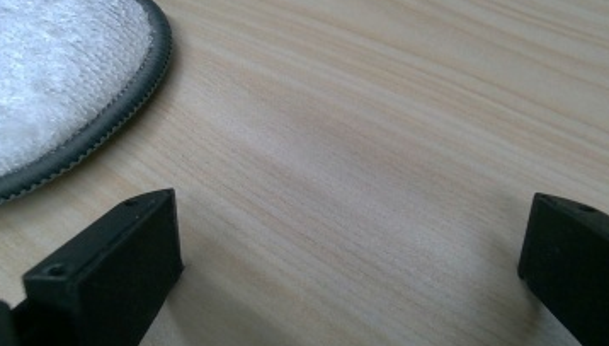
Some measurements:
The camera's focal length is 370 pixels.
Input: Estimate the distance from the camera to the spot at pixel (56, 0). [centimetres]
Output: around 12.7 centimeters
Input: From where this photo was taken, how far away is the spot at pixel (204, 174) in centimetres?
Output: around 11.1 centimeters
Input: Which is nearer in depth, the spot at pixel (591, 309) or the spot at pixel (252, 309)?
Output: the spot at pixel (591, 309)
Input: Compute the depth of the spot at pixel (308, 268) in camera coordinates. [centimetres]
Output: around 9.8 centimeters
